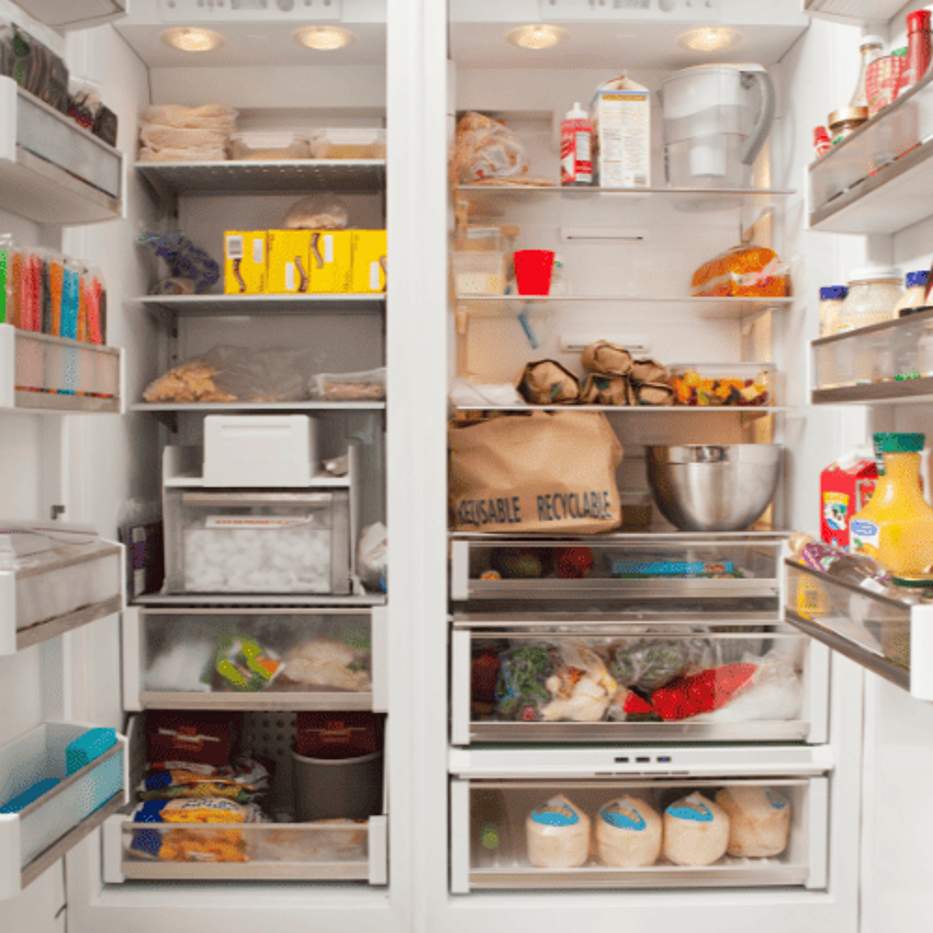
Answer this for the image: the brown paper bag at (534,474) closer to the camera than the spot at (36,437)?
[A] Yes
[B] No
B
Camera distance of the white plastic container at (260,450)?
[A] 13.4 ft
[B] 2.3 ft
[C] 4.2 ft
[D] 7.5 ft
D
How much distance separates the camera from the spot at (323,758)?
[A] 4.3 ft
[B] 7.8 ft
B
